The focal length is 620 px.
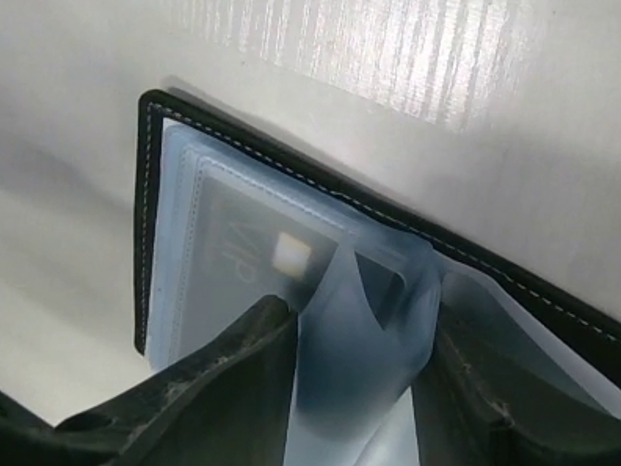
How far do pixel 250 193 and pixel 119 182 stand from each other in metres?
0.06

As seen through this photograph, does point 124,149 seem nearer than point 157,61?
No

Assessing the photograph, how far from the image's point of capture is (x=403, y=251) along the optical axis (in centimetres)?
13.7

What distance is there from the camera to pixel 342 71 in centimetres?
13.5

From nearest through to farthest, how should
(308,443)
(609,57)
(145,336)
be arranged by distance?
(609,57)
(308,443)
(145,336)

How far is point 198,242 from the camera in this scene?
174 millimetres

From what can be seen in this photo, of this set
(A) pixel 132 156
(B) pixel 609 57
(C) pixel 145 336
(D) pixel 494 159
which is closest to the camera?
(B) pixel 609 57

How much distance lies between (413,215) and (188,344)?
0.09 m

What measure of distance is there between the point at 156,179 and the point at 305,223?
0.173ft

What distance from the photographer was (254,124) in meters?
0.16

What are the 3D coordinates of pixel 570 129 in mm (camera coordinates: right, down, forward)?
(50, -20, 114)

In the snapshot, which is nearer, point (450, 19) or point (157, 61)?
point (450, 19)

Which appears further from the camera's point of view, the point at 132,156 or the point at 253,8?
the point at 132,156

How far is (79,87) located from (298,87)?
77 millimetres

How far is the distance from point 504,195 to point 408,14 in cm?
4.2

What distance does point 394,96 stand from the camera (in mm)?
131

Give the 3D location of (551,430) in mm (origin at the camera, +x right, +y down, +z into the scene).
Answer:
(27, 22, 67)

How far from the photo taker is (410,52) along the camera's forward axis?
12.5cm

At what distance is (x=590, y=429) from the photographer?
6.7cm

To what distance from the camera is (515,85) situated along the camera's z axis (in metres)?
0.12

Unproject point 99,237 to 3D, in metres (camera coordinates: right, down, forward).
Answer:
(-0.070, 0.002, 0.214)

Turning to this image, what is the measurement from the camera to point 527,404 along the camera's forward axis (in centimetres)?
7.8

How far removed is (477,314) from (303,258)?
45mm
